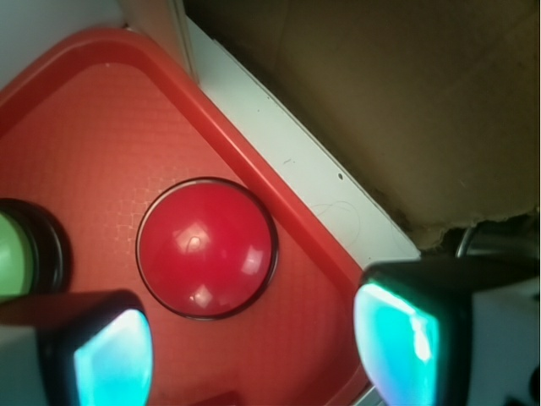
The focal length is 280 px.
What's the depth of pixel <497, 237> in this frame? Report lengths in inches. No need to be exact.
Roughly 6 in
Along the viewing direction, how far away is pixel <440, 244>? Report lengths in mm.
Roughly 177 mm
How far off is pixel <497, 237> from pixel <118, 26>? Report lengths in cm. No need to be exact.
Roughly 28 cm
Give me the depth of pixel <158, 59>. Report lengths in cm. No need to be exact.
Roughly 17 cm
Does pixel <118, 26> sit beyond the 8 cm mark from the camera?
Yes
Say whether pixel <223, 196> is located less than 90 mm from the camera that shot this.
No
